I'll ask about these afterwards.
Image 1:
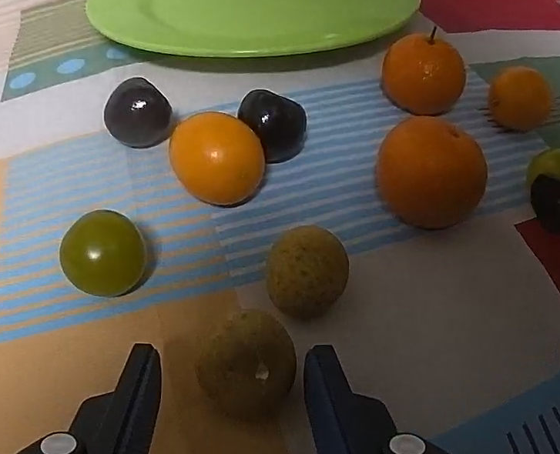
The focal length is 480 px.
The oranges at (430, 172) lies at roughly 0.149 meters from the camera.
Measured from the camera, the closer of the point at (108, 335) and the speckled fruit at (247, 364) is the speckled fruit at (247, 364).
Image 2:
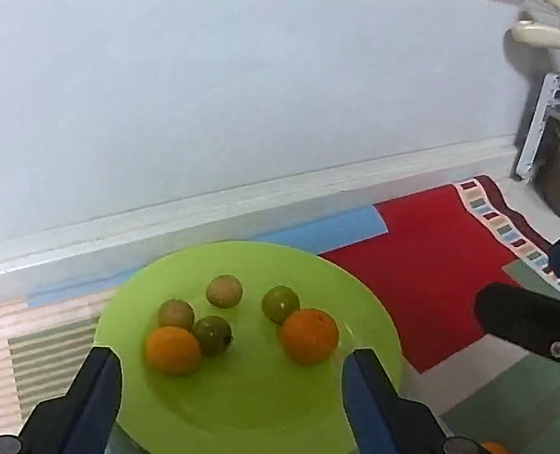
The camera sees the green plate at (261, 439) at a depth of 0.270 meters.
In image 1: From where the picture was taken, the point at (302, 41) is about 0.230 meters away.
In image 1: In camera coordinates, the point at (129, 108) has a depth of 0.183 meters.
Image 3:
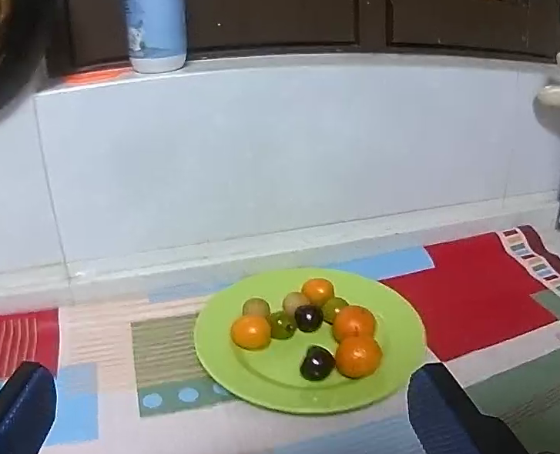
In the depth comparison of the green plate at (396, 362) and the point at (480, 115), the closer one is the green plate at (396, 362).
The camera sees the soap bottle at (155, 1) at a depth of 0.399 meters.
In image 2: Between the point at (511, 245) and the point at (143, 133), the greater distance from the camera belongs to the point at (511, 245).
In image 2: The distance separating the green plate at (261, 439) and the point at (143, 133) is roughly 0.230 meters.
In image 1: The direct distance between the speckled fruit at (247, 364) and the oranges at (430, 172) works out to 0.085 meters.
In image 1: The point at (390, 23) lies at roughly 0.239 meters from the camera.
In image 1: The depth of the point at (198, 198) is 0.169 meters.
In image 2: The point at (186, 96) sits 0.337 meters from the camera.
